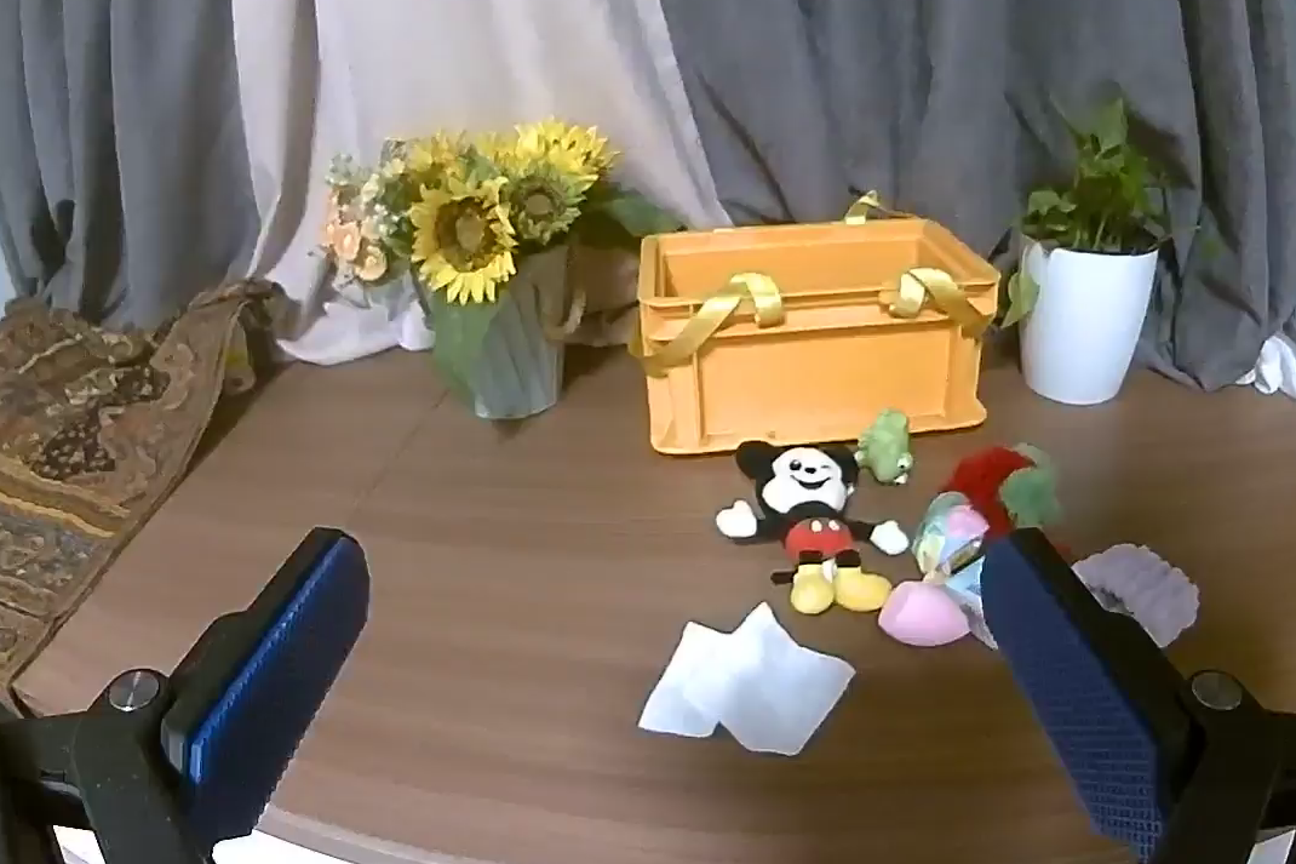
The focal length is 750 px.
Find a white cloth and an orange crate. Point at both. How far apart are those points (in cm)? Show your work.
White cloth: pixel (745, 684), depth ~ 37.6 cm
Orange crate: pixel (810, 365), depth ~ 58.4 cm
Offset across the image ~ 17.9 cm
Depth offset = 58.4 - 37.6 = 20.8 cm
Total distance = sqrt(offset across the image**2 + depth offset**2) = sqrt(17.9**2 + 20.8**2) = 27.4 cm
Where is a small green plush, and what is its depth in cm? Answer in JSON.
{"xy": [886, 444], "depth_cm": 54.1}
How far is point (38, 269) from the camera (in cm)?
85.8
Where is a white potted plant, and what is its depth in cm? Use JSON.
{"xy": [1083, 286], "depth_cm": 57.7}
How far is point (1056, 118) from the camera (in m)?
0.686
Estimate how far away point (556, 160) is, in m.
0.646
